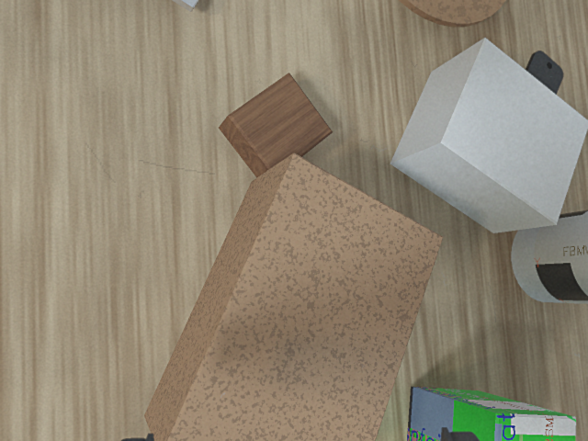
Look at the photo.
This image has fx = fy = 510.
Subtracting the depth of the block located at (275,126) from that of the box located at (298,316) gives -4 cm.
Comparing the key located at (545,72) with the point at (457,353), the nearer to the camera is the point at (457,353).
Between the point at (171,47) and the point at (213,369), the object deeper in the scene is the point at (171,47).
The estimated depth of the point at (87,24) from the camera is 20 cm.
